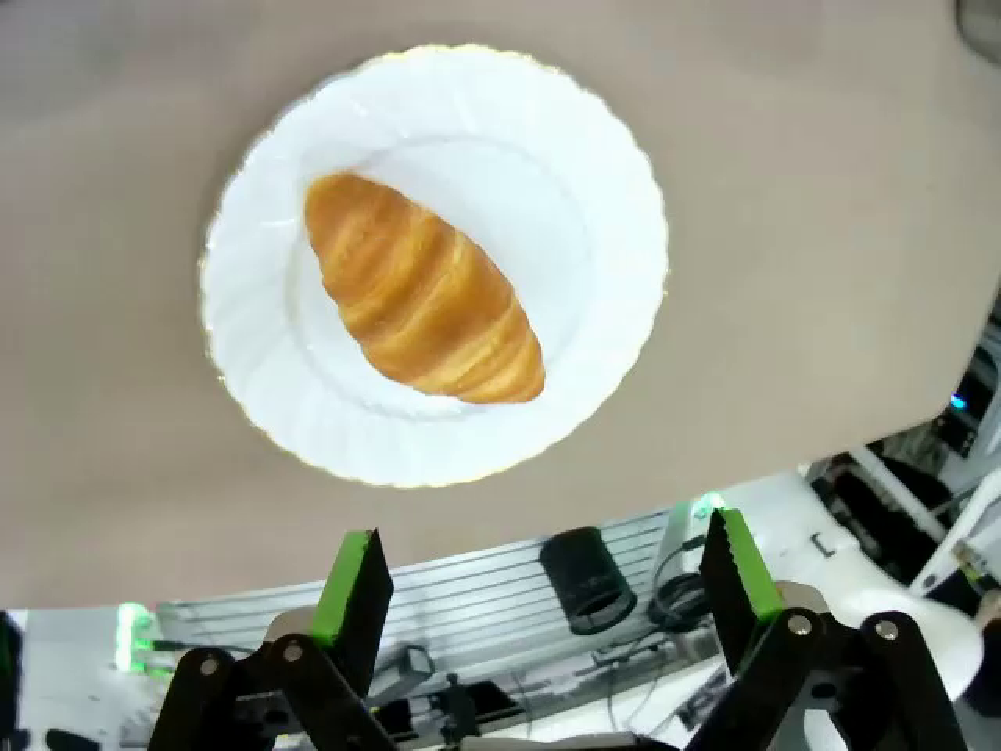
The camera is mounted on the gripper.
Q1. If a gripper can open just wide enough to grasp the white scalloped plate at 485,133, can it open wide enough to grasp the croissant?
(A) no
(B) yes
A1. B

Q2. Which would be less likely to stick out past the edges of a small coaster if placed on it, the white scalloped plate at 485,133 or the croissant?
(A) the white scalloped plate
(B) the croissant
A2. B

